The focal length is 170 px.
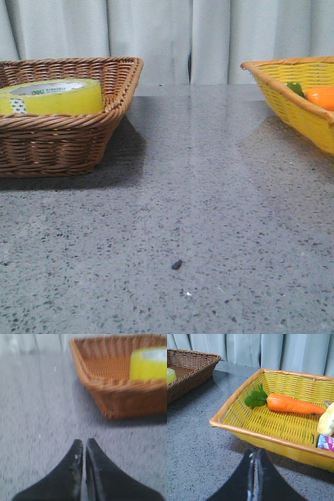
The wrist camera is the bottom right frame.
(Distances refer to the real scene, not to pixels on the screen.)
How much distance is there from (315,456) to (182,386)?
370 mm

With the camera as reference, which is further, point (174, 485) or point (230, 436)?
point (230, 436)

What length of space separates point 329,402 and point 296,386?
0.310ft

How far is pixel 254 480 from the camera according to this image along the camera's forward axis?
0.090 meters

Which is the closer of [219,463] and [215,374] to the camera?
[219,463]

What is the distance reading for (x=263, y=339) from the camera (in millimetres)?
613

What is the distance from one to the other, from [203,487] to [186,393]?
0.317 meters

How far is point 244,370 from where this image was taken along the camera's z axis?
2.196 ft

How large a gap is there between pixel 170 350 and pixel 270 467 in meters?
0.692

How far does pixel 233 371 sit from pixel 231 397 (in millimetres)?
323

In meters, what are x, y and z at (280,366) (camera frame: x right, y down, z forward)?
(0.118, -0.199, 0.667)

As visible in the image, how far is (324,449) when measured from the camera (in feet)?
0.886

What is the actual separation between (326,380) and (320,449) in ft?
0.879

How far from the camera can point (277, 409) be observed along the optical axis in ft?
1.332

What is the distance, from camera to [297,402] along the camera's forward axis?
15.58 inches

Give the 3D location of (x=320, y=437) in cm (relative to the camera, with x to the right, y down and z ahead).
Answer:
(11.4, 3.3, 28.0)

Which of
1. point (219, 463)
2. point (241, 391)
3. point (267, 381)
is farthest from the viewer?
point (267, 381)

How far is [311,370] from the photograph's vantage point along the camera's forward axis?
616 millimetres

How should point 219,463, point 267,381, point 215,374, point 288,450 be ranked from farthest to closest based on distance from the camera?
1. point 215,374
2. point 267,381
3. point 219,463
4. point 288,450

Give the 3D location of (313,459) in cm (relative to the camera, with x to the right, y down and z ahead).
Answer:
(9.4, 6.2, 25.5)

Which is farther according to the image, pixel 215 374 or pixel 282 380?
pixel 215 374

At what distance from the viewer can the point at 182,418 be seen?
409mm

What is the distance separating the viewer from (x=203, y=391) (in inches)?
20.60
